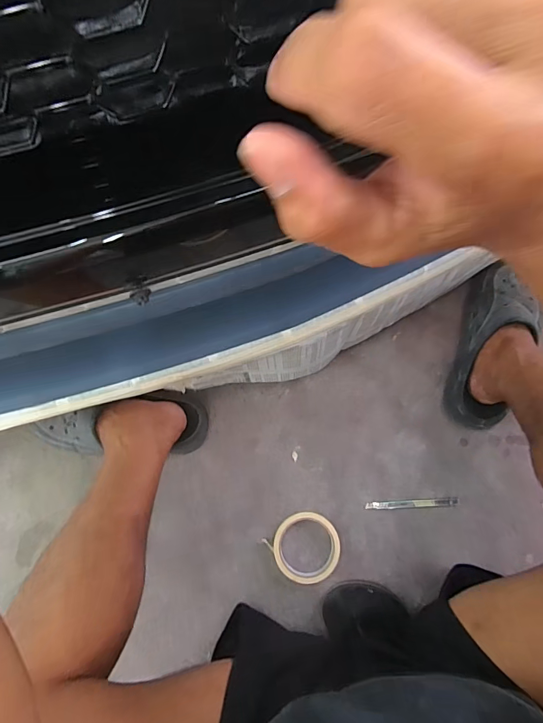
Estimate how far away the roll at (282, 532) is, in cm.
60.9
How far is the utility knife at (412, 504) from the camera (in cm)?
63.1
